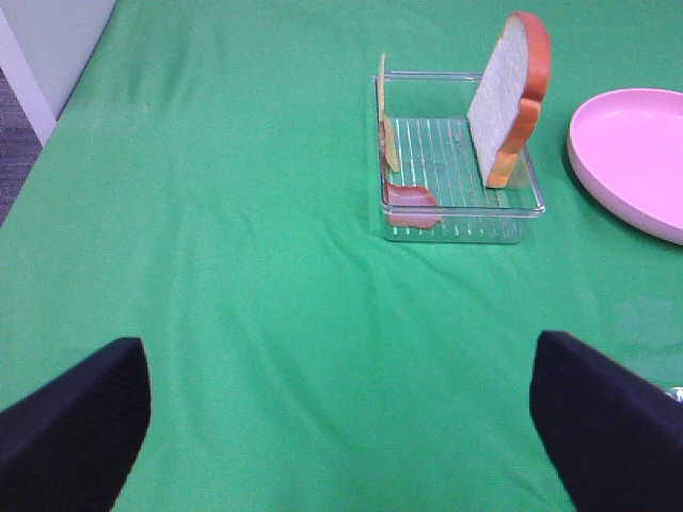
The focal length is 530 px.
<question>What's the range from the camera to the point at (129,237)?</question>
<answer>46 centimeters</answer>
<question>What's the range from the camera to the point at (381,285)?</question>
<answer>43 centimeters</answer>
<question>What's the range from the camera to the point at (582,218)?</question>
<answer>49 centimeters</answer>
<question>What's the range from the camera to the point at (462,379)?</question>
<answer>38 centimeters</answer>
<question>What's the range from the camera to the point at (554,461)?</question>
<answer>11 centimeters</answer>
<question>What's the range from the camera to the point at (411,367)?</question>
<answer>39 centimeters</answer>
